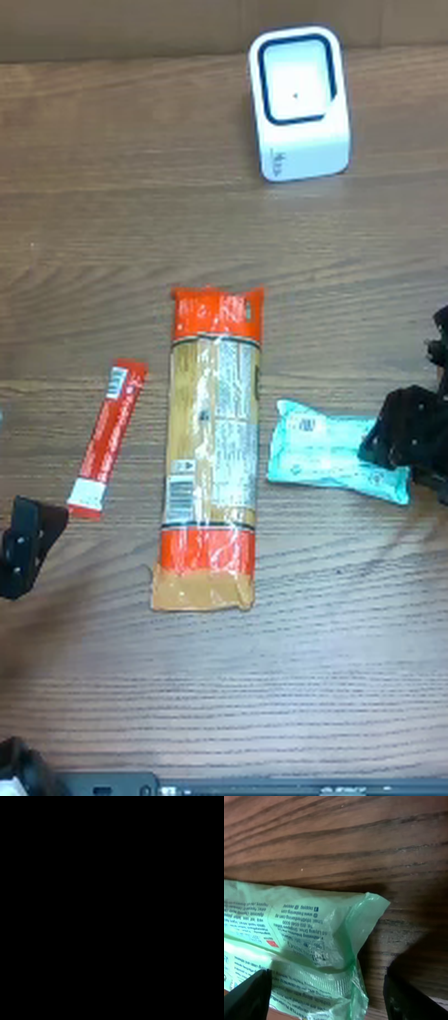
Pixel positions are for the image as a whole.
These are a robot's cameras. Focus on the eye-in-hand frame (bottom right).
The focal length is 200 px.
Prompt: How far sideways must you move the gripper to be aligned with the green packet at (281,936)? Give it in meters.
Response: 0.021 m to the left, approximately.

